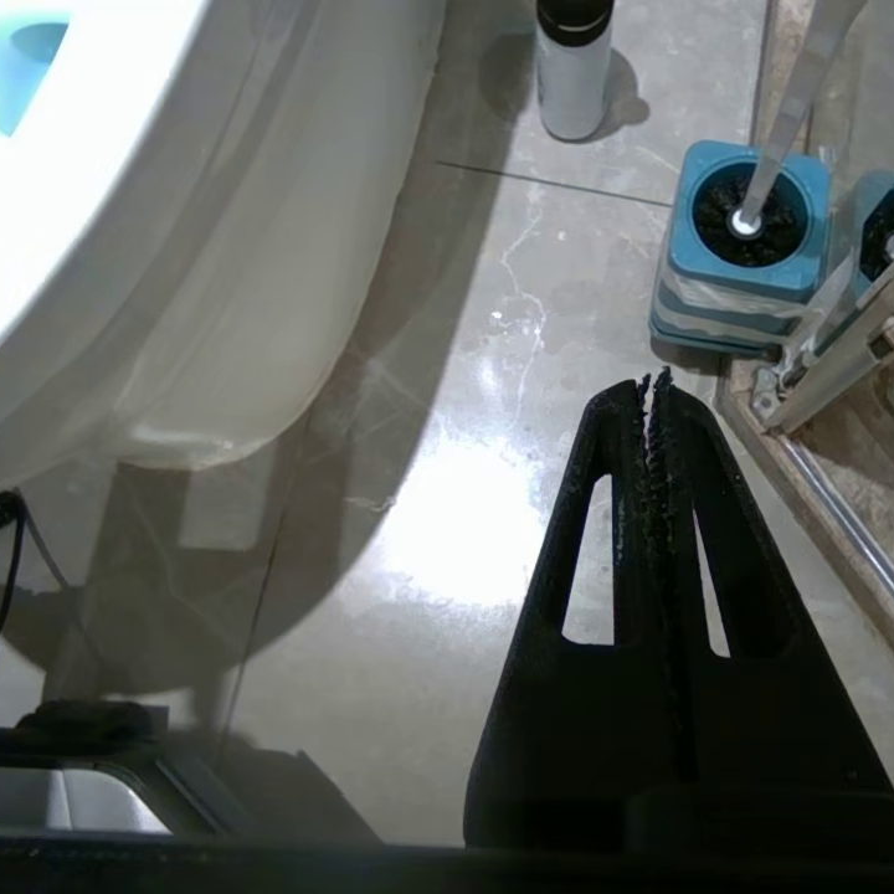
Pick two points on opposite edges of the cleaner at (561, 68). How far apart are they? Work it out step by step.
Actual size ≈ 5.7 cm
Edges: (536, 68), (607, 70)
Size in pixels = sqrt((607 - 536)^2 + (70 - 68)^2) = 71 px
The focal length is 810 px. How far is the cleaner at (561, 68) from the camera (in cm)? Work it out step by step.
Distance from the camera = focal length * actual size / size in pixels = 810 * 5.7 / 71 = 65.0 cm
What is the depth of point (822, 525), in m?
0.625
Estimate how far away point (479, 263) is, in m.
0.706
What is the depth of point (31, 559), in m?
0.649
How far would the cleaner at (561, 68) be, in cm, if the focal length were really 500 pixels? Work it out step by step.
Distance from the camera = focal length * actual size / size in pixels = 500 * 5.7 / 71 = 40.1 cm
